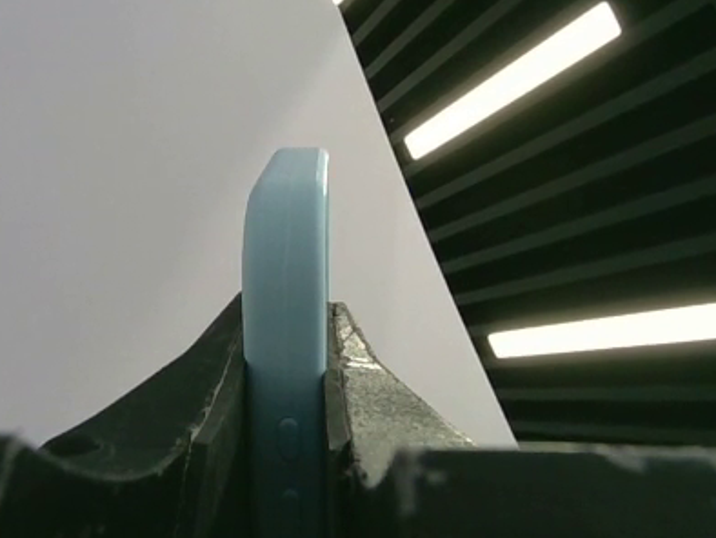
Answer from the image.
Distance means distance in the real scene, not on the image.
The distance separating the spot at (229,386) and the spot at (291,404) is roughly 1.1 centimeters.
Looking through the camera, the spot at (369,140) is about 103.8 centimeters away.
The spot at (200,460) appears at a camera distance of 7.2 centimeters.
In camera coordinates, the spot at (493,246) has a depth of 283.0 centimeters.
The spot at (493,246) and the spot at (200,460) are 281.3 centimeters apart.
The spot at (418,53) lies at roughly 274.0 centimeters from the camera.
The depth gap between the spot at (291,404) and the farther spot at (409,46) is 265.2 centimeters.
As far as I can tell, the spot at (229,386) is 9.6 centimeters from the camera.
